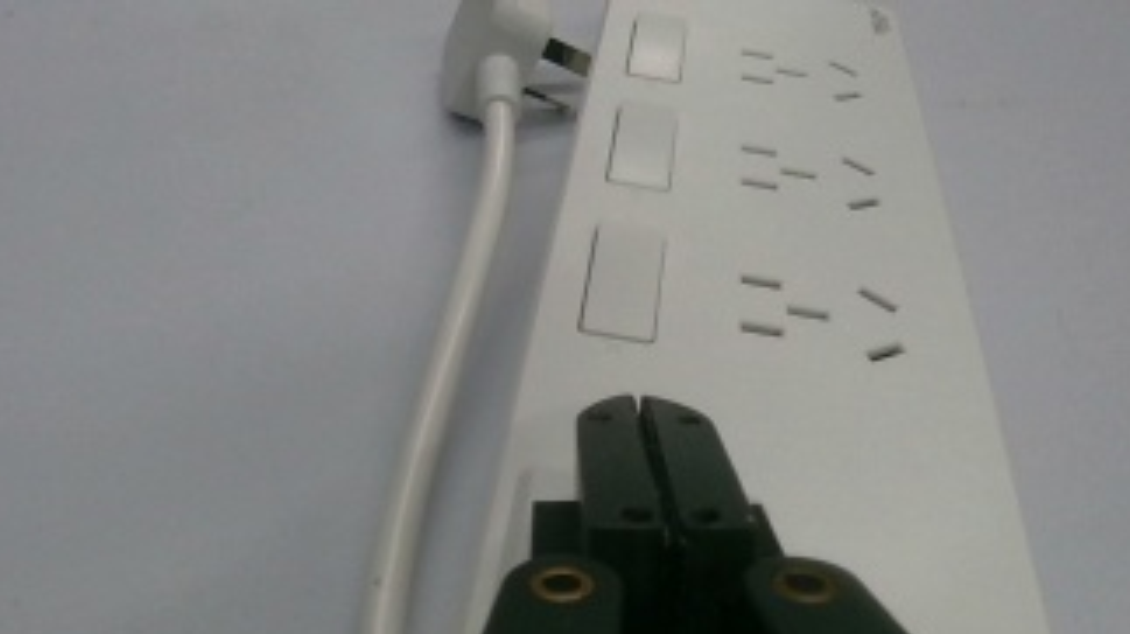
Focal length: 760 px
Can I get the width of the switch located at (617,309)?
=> around 0.6 inches
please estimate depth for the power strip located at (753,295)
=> around 5.7 inches
